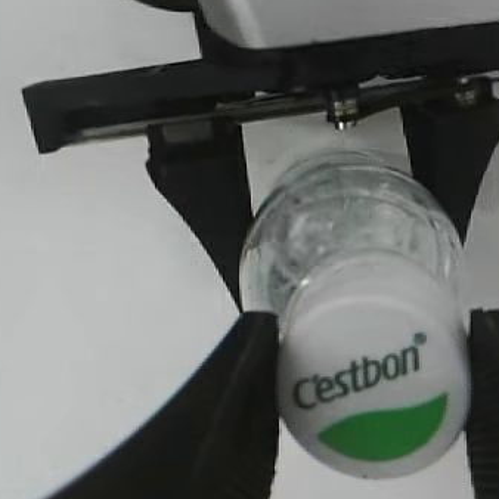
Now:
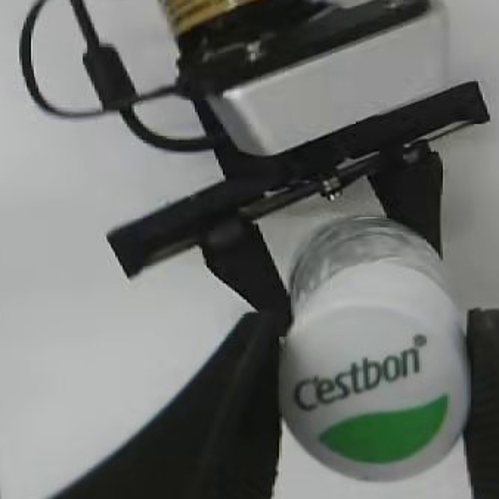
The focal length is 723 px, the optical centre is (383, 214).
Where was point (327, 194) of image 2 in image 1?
[335, 119]
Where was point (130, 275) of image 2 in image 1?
[45, 151]
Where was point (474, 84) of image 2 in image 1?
out of view
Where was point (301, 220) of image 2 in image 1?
[304, 134]
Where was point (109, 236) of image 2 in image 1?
[26, 94]
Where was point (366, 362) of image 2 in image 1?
moved
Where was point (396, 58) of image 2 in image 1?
out of view
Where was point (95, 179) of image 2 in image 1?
[58, 7]
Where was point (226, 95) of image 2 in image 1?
out of view
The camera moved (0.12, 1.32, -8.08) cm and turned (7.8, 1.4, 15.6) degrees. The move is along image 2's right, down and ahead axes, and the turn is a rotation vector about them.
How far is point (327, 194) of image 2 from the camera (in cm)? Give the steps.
Same point in image 1: (335, 119)
Lens distortion: small
Corrected for the turn = (335, 119) rotated by (-7.8, -1.4, -15.6) degrees = (307, 235)
Disparity in y = 235 - 194 = 41 px
Pixels from centre = 235 - 214 = 21 px
Depth = (focal length * move down - pixels from centre * move ahead) / disparity = (723 * 1.32 - 21 * (-8.08)) / 41 = (954.36 - (-169.68)) / 41 = 1124.04 / 41 = 27.4 cm
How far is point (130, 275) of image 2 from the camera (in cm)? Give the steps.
Same point in image 1: (45, 151)
Lens distortion: small
Corrected for the turn = (45, 151) rotated by (-7.8, -1.4, -15.6) degrees = (30, 346)
Disparity in x = 30 - 130 = -100 px
Pixels from centre = 30 - 383 = -353 px
Depth = (focal length * move right - pixels from centre * move ahead) / disparity = (723 * 0.12 - (-353) * (-8.08)) / (-100) = (86.76 - 2852.24) / (-100) = -2765.48 / (-100) = 27.7 cm
